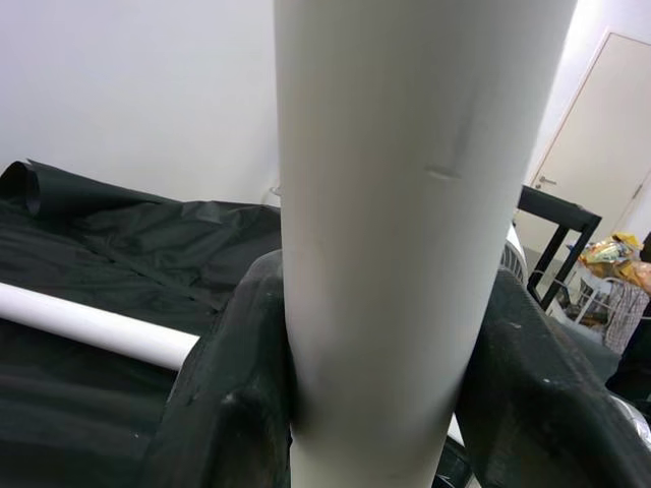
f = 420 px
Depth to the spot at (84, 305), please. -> 40.4 centimetres.
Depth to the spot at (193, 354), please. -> 6.1 centimetres.
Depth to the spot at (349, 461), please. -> 7.0 centimetres.
